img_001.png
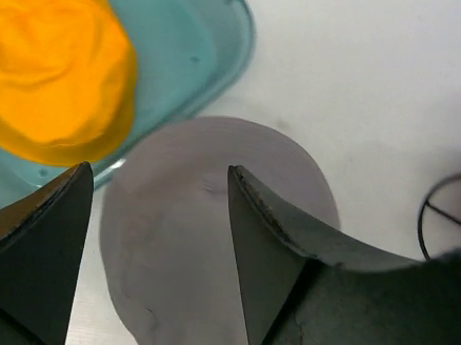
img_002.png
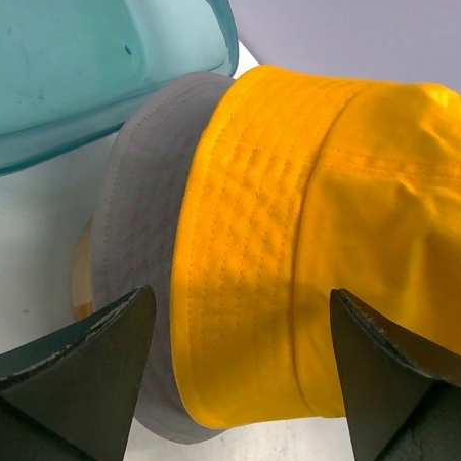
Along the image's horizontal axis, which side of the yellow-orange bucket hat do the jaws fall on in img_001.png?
right

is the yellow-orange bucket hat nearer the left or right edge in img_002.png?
right

